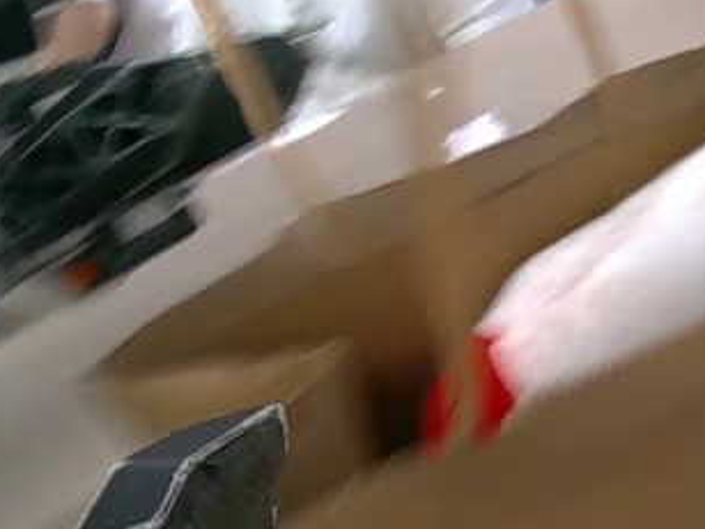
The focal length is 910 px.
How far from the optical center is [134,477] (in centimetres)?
7.8

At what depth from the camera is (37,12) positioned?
0.279 m

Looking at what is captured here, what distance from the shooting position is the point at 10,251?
0.268 metres

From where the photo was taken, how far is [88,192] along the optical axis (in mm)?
251

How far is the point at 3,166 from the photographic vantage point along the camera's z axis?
0.262 m

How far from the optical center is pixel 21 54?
0.927ft

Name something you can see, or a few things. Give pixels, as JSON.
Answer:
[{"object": "white toy", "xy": [651, 293]}, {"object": "bag", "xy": [685, 514]}]
